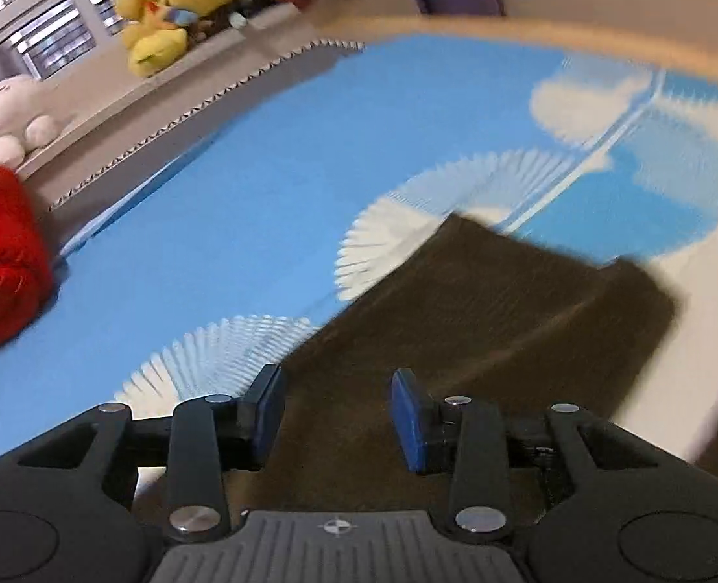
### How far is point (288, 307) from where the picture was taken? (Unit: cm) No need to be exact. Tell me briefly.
The range from the camera to point (288, 307) is 45 cm.

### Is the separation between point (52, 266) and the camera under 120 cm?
yes

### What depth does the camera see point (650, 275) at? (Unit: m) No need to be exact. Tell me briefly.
The range from the camera to point (650, 275) is 0.32 m.

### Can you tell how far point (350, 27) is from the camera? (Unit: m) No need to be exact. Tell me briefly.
Looking through the camera, point (350, 27) is about 1.07 m away.

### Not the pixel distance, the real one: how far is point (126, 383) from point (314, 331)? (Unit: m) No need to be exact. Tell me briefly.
Point (314, 331) lies at a distance from point (126, 383) of about 0.21 m.

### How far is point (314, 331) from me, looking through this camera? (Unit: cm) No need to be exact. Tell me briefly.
From where the picture was taken, point (314, 331) is about 41 cm away.

